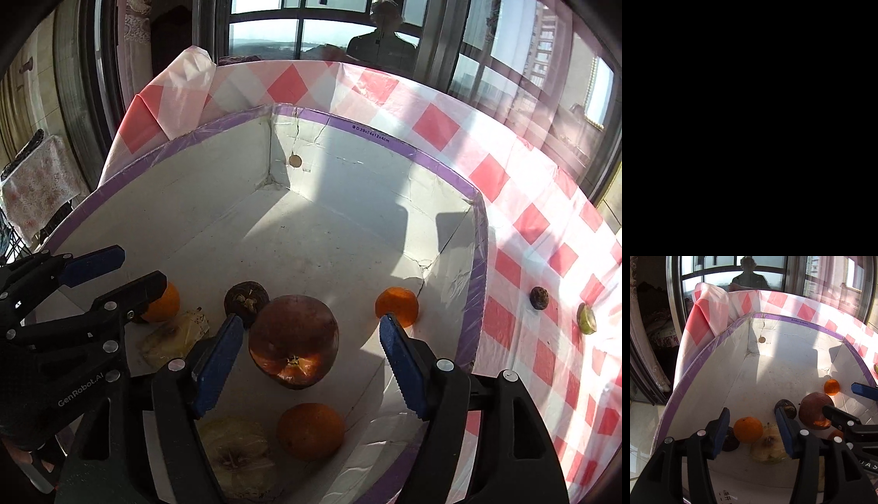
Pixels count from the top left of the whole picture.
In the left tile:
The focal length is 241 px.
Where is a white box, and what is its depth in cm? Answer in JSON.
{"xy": [473, 272], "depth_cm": 12.6}
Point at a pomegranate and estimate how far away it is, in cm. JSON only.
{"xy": [294, 340], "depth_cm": 13.6}
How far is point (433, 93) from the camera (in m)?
0.257
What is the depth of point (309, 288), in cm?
23.2
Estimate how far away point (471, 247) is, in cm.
14.6
